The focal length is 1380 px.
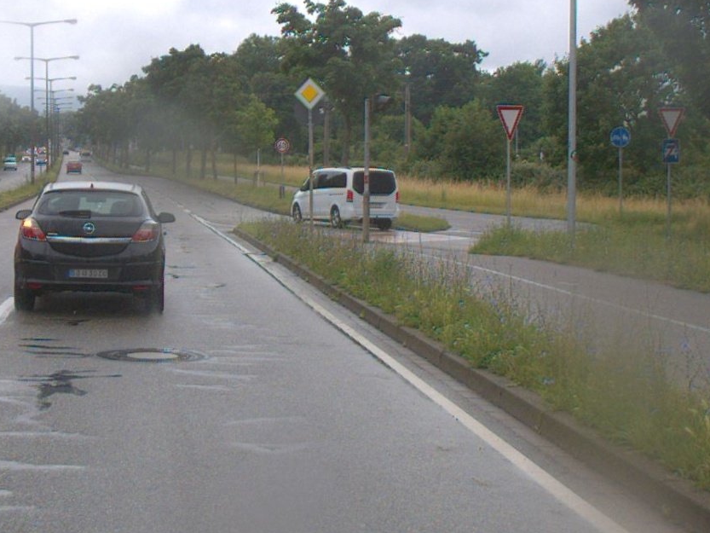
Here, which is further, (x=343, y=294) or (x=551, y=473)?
(x=343, y=294)

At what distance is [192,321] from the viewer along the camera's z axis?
14.4 m

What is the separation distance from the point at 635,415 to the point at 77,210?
25.2ft

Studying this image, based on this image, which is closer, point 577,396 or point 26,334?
point 577,396

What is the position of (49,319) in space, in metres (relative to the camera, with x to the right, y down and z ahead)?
(-3.19, 0.54, 14.16)

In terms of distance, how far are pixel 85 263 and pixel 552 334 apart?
5.63 m

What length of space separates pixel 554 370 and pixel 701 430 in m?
2.59

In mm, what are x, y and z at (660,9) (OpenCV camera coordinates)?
(7734, -6264, 35897)

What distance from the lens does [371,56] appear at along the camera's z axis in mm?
53085

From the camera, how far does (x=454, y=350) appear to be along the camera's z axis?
11.9 m

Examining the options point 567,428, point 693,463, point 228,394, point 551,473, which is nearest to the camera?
point 693,463

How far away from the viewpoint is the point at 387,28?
52.2 m

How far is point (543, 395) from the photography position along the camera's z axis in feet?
30.7

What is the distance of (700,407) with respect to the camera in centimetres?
764

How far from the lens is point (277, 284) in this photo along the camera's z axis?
19.9 metres

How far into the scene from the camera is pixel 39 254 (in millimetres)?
14170

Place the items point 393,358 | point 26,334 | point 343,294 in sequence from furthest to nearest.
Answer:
point 343,294, point 26,334, point 393,358

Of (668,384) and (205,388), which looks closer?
(668,384)

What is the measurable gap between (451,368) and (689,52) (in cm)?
2615

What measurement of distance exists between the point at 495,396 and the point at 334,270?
9.33 m

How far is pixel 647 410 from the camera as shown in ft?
26.2

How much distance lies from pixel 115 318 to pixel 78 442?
6590mm

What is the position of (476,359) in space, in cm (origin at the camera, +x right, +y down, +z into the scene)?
(94, 69, 1101)
